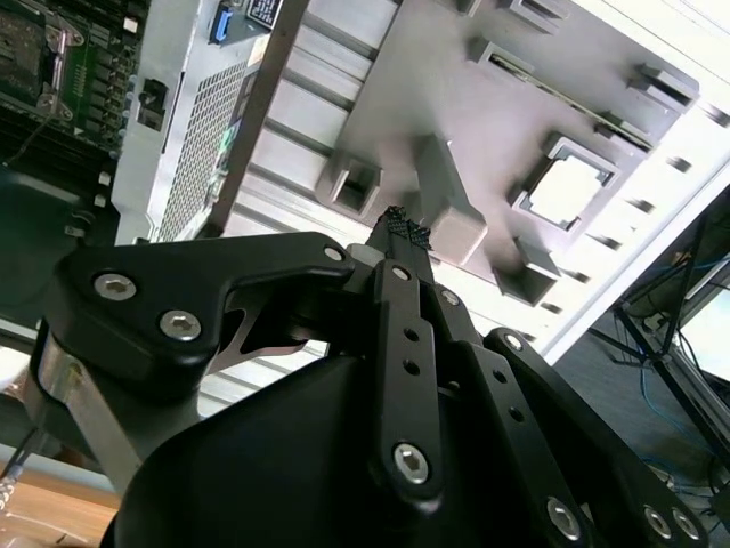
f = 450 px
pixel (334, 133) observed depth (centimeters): 35.2
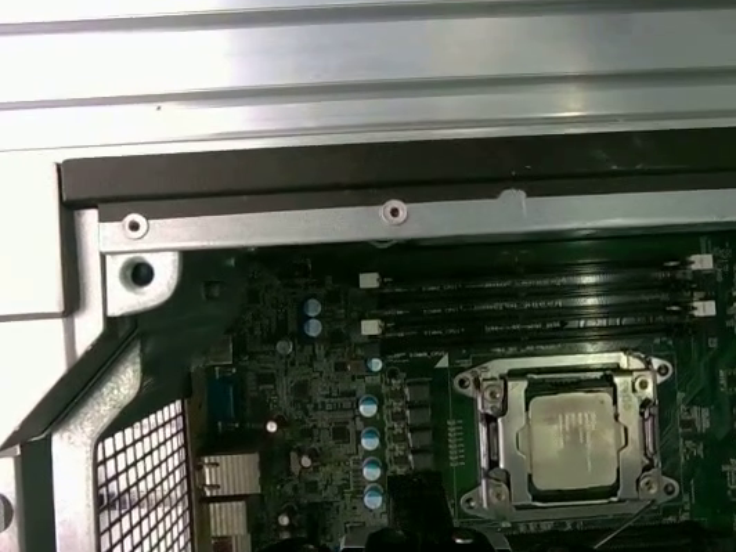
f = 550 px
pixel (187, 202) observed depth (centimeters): 10.6
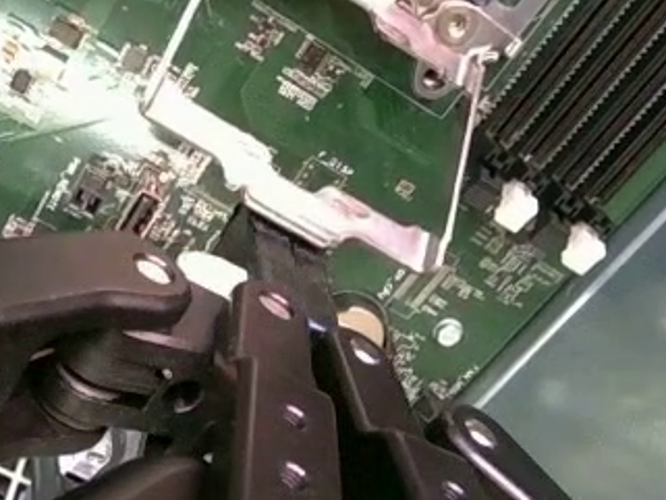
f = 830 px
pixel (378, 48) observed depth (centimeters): 19.3
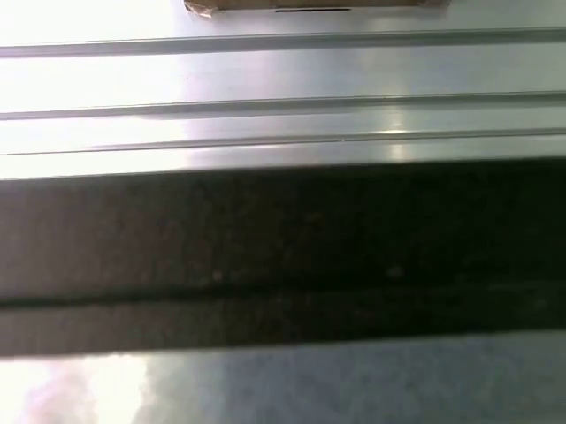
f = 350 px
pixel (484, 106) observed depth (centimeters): 20.5
